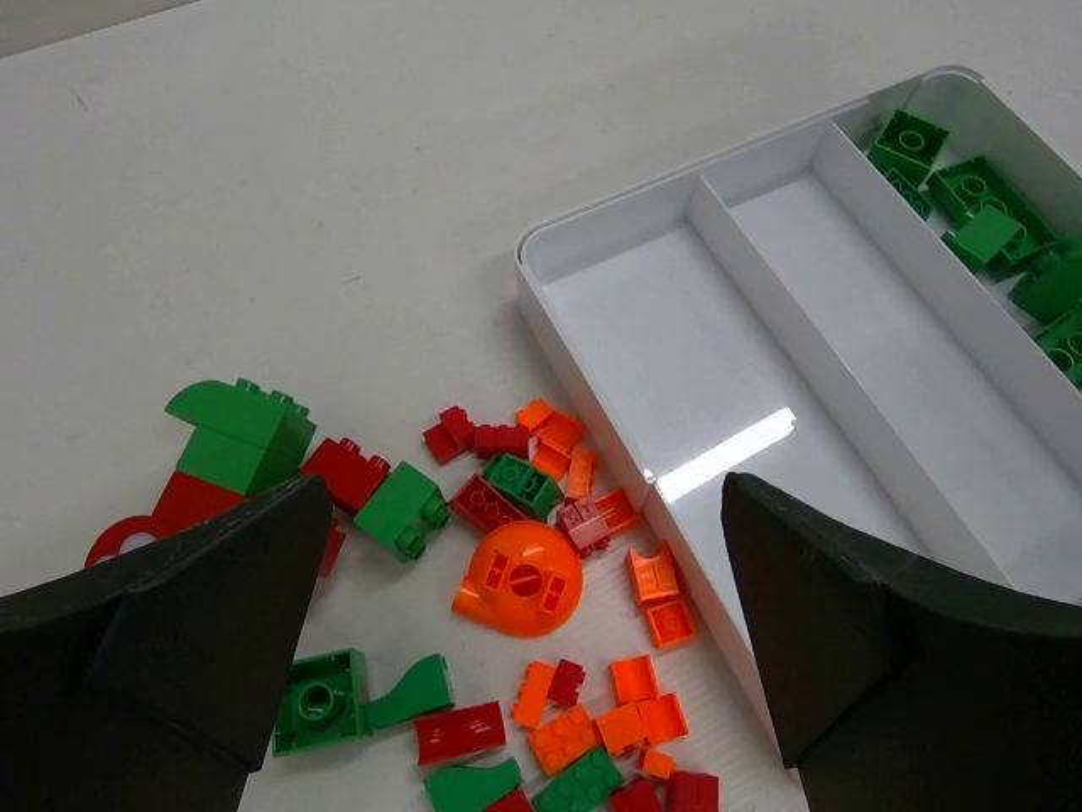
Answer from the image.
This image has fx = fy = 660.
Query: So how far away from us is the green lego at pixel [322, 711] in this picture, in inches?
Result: around 9.7 inches
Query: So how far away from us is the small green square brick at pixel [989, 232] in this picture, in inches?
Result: around 12.1 inches
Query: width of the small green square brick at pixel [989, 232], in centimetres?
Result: around 2.0 centimetres
